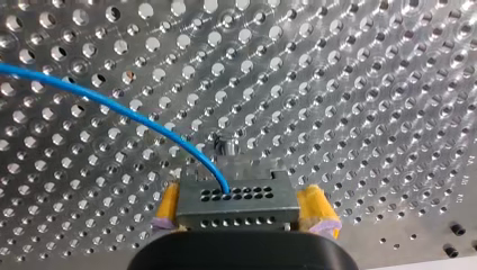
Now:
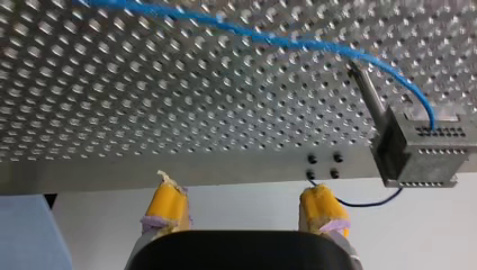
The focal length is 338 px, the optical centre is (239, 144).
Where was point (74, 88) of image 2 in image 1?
out of view
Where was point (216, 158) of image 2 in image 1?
[80, 265]
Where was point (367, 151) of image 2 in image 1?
hidden
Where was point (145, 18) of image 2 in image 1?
out of view
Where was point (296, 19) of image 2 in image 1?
[127, 83]
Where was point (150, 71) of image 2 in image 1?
out of view
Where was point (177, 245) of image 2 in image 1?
on the gripper
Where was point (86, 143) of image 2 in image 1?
out of view
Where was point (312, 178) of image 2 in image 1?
out of view
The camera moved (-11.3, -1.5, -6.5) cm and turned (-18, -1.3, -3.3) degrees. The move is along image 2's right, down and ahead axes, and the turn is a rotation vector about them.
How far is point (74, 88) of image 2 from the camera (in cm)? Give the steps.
Match in image 1: out of view, so can't triangulate
Estimated depth ≈ 31.7 cm
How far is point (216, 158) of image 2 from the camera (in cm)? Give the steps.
Match in image 1: (80, 265)
Lens distortion: small
With the camera's turn undone = (80, 265) rotated by (18, 1.3, 3.3) degrees = (94, 145)
Shift in x = 94 - 216 = -122 px
Pixels from centre = 94 - 239 = -145 px
Depth = (focal length × move right - pixels from centre × move ahead) / shift = (338 × (-11.3) - (-145) × (-6.5)) / (-122) = (-3819.4 - 942.5) / (-122) = -4761.9 / (-122) = 39.0 cm
